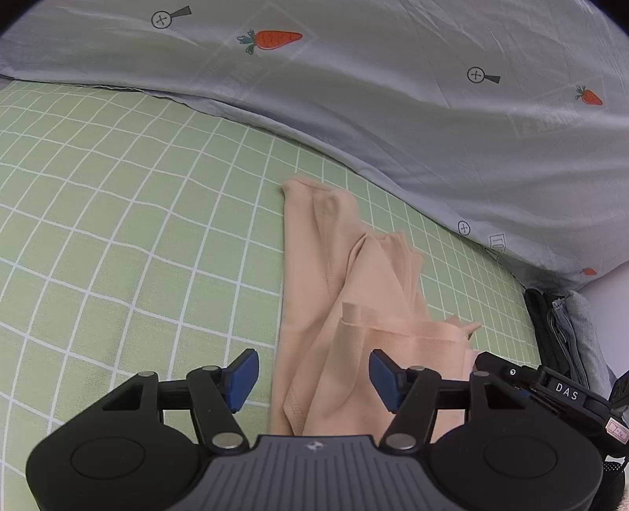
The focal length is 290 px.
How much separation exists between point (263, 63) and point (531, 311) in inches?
29.26

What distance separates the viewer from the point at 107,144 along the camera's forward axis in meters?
0.219

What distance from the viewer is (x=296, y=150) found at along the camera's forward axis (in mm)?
372

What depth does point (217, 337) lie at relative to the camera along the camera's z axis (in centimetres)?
19.9

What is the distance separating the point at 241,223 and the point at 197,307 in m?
0.097

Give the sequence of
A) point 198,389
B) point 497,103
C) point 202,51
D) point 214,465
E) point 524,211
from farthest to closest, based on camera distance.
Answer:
point 524,211 → point 497,103 → point 202,51 → point 198,389 → point 214,465

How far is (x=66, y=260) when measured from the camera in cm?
15.8

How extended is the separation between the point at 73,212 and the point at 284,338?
0.676 ft

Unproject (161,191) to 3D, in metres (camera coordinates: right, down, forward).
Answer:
(-0.137, -0.086, 0.231)

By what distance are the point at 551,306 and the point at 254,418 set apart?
0.682 m

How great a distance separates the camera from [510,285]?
567 mm

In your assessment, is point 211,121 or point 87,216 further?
point 211,121

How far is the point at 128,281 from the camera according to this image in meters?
0.181

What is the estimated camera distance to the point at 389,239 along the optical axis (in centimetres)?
36.6

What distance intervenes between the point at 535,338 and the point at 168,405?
0.728 metres

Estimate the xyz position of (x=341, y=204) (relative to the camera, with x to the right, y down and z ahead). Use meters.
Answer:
(0.029, -0.080, 0.282)

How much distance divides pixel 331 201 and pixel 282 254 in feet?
0.251

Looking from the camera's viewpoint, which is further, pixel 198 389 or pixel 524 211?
pixel 524 211

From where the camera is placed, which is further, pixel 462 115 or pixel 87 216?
pixel 462 115

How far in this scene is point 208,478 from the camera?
1.85 inches

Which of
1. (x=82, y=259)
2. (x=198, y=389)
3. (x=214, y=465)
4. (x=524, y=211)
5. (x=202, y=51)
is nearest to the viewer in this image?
(x=214, y=465)

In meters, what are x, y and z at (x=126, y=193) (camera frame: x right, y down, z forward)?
(-0.162, -0.081, 0.210)

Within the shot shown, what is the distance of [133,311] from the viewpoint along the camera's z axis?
0.571 feet
